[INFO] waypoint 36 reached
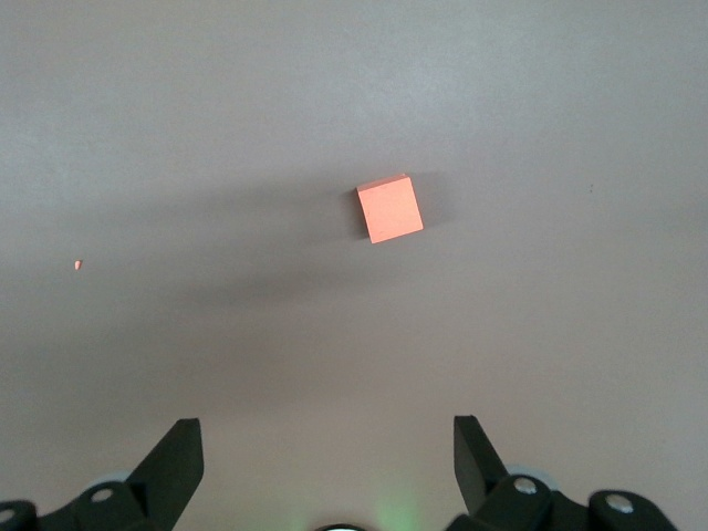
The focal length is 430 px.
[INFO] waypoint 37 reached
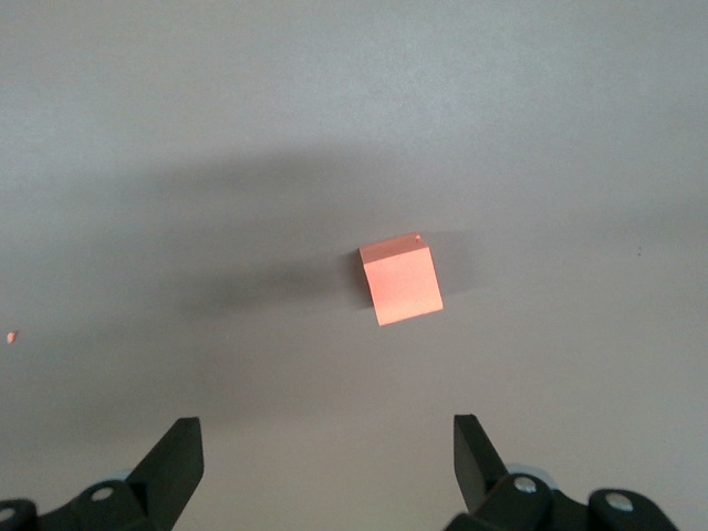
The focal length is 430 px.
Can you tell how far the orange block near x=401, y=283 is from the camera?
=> 14.6 inches
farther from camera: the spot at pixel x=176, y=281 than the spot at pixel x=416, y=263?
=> Yep
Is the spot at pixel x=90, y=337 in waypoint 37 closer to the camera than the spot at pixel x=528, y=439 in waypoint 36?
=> Yep
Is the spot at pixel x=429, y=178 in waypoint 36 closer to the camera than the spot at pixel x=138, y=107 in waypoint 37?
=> Nope
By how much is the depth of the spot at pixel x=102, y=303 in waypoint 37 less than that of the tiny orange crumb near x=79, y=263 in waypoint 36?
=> 4.4 inches
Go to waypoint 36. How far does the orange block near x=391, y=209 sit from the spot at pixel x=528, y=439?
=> 16.3 inches
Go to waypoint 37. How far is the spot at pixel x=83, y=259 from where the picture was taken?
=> 16.4 inches
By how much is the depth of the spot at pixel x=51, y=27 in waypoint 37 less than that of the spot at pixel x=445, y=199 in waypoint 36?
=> 6.5 inches
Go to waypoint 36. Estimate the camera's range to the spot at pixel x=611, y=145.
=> 19.7 inches
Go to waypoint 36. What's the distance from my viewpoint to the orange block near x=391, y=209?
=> 18.2 inches
